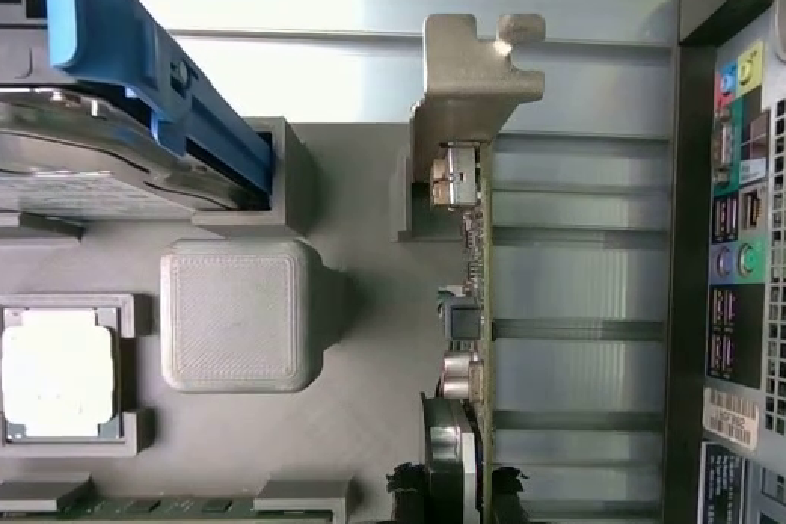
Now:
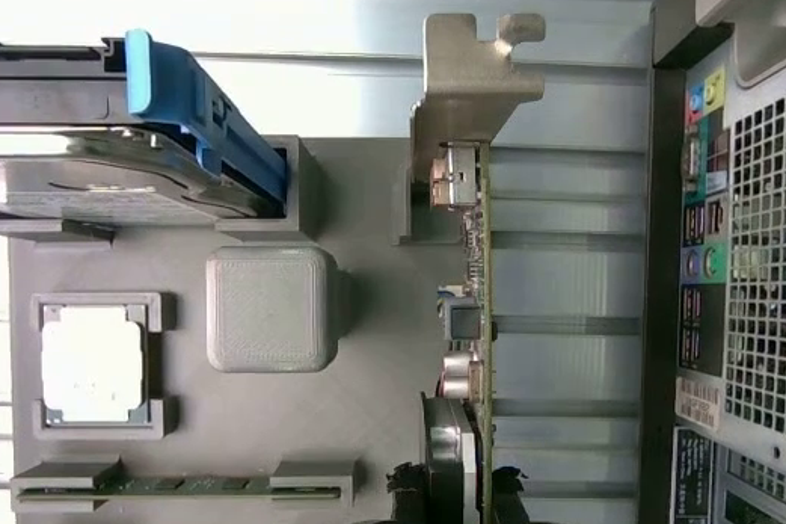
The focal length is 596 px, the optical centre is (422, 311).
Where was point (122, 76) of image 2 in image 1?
[45, 21]
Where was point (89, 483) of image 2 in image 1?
[53, 507]
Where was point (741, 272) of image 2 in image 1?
[784, 271]
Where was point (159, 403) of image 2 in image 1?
[132, 417]
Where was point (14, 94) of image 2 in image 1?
out of view
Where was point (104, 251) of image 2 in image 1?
[72, 248]
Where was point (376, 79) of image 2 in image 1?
[377, 59]
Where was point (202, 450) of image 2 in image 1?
[181, 468]
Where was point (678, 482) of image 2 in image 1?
[705, 503]
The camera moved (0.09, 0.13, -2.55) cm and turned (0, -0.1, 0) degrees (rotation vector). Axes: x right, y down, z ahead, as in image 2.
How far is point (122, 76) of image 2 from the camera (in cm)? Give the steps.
In image 1: (45, 21)
Lens distortion: small
Corrected for the turn = (45, 21) rotated by (0, 0.1, 0) degrees = (46, 21)
Shift in x = 46 - 122 = -76 px
Pixels from centre = 46 - 422 = -376 px
Depth = (focal length * move right - pixels from centre * move ahead) / shift = (596 * 0.09 - (-376) * (-2.55)) / (-76) = (53.64 - 958.8) / (-76) = -905.16 / (-76) = 11.9 cm
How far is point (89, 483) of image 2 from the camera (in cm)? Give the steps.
In image 1: (53, 507)
Lens distortion: small
Corrected for the turn = (53, 507) rotated by (0, 0.1, 0) degrees = (54, 507)
Shift in x = 54 - 89 = -35 px
Pixels from centre = 54 - 422 = -368 px
Depth = (focal length * move right - pixels from centre * move ahead) / shift = (596 * 0.09 - (-368) * (-2.55)) / (-35) = (53.64 - 938.4) / (-35) = -884.76 / (-35) = 25.3 cm
